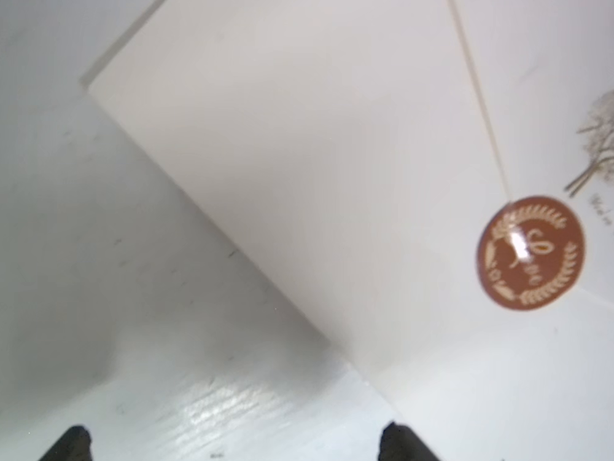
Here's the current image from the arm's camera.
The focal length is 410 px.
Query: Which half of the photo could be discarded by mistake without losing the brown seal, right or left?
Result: Left.
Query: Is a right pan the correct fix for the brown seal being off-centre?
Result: Yes.
